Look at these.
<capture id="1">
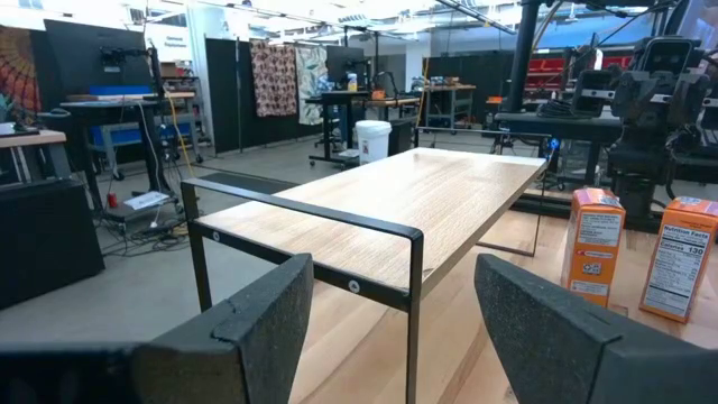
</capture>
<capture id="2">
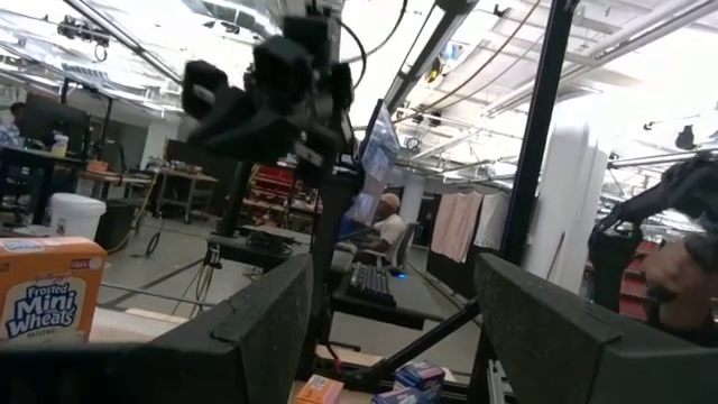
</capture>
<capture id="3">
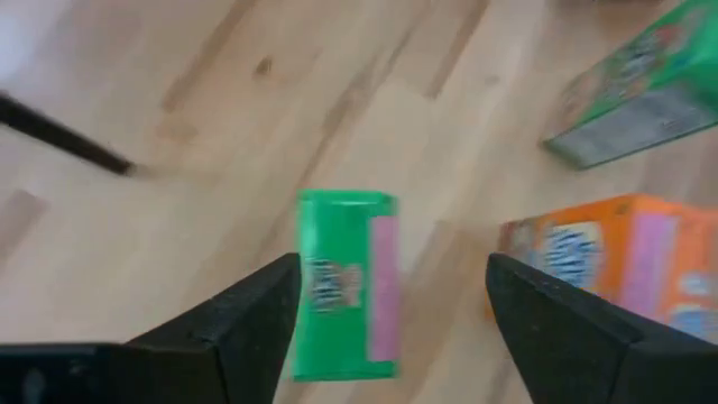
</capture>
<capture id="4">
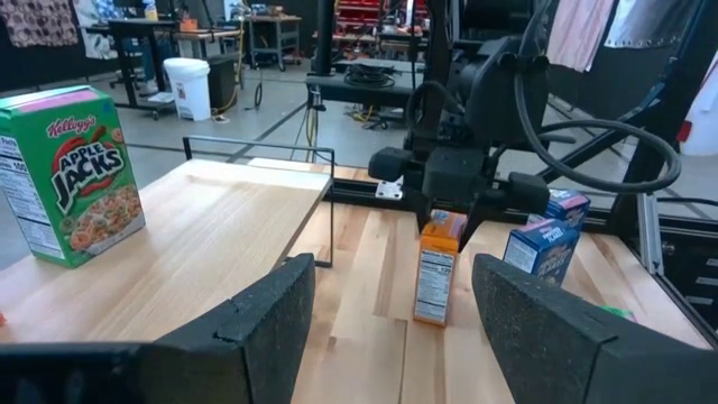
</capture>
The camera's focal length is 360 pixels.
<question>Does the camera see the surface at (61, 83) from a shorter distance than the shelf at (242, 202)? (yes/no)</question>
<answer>no</answer>
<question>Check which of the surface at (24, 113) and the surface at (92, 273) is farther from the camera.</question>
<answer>surface at (92, 273)</answer>
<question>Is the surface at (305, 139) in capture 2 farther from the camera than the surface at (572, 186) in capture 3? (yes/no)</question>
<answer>yes</answer>
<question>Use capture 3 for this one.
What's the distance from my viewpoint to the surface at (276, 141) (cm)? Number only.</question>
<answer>27</answer>
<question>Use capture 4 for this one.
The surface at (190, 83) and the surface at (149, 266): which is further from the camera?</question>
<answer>surface at (190, 83)</answer>
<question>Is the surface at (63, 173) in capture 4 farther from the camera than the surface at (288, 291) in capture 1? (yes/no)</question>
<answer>yes</answer>
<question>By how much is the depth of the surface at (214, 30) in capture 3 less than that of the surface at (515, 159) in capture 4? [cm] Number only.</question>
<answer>290</answer>
